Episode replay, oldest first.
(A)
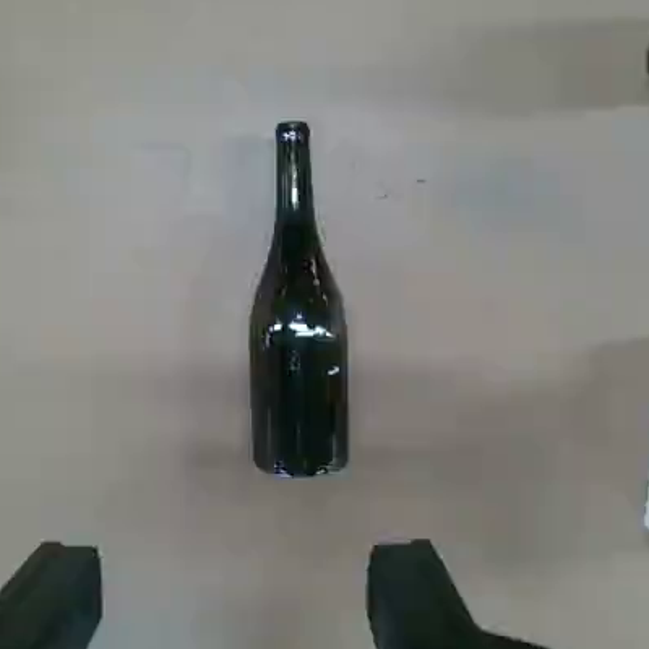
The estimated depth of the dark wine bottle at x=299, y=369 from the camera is 20.3 inches.
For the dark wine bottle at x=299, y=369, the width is 2.9 inches.
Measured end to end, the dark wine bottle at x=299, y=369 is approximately 11.6 inches.
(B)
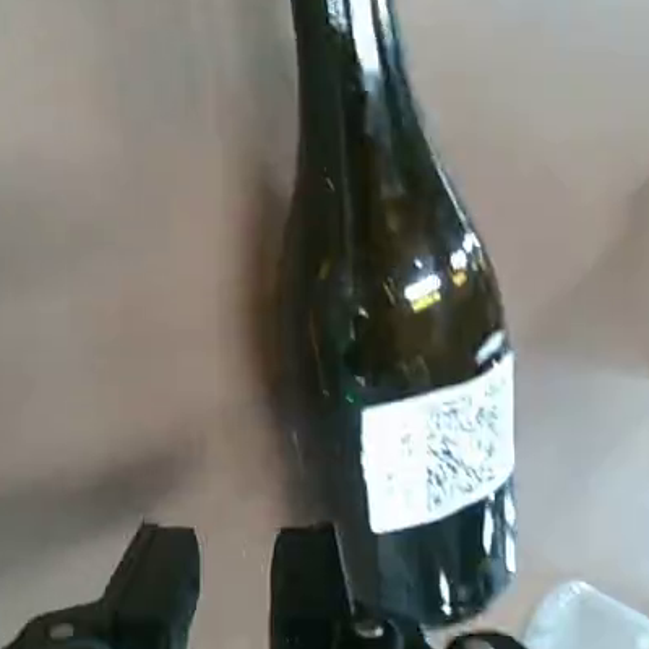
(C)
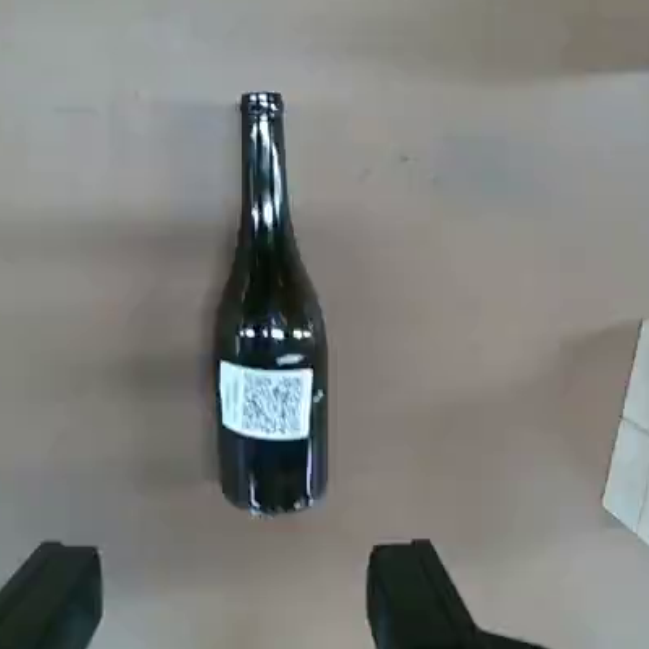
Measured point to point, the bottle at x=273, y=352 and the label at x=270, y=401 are 1.3 inches apart.
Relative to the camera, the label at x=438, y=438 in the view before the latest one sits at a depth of 8.4 inches.
